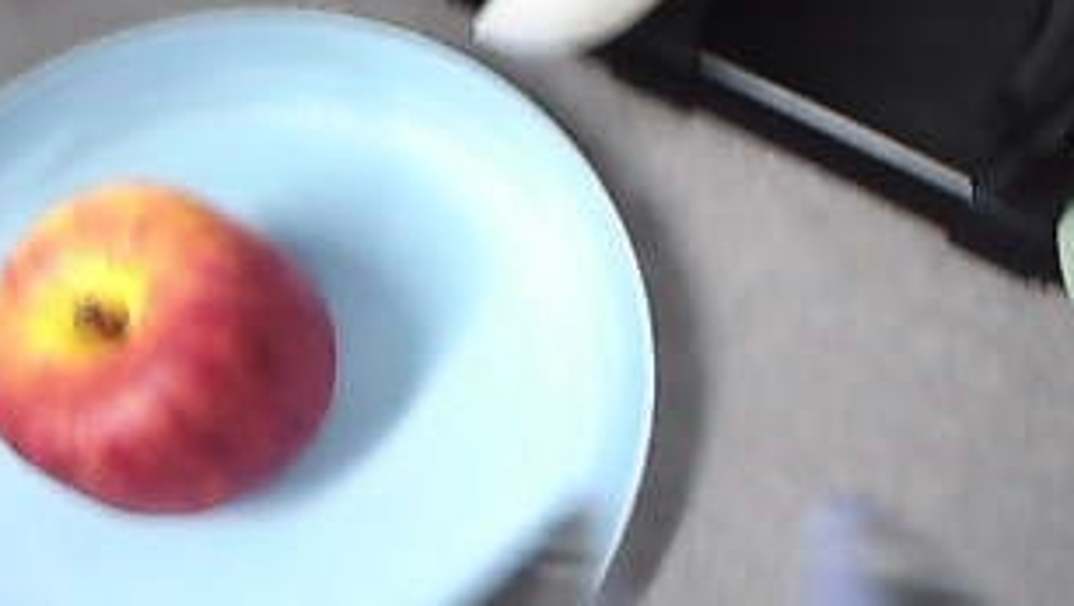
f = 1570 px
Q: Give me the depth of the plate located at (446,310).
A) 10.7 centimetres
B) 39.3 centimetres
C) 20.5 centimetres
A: B)
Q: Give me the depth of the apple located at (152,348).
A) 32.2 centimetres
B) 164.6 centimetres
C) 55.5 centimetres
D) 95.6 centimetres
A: A)
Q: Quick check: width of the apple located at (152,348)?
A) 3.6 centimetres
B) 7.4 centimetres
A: B)
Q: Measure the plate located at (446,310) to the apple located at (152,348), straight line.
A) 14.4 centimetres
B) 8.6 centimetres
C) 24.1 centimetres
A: B)
